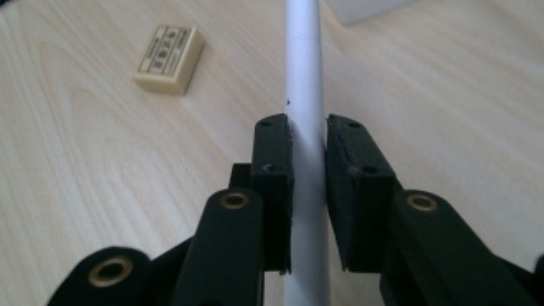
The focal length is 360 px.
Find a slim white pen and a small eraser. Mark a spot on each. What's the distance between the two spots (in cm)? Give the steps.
Slim white pen: pixel (306, 287), depth ≈ 8.2 cm
Small eraser: pixel (163, 73), depth ≈ 16.0 cm
Difference in the image plane ≈ 8.1 cm
Depth difference = 16.0 - 8.2 = 7.8 cm
Straight-line distance = √(difference in the image plane² + depth difference²) = √(8.1² + 7.8²) = 11.2 cm
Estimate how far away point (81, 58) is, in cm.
18.8
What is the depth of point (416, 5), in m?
0.174
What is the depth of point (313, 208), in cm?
8.6
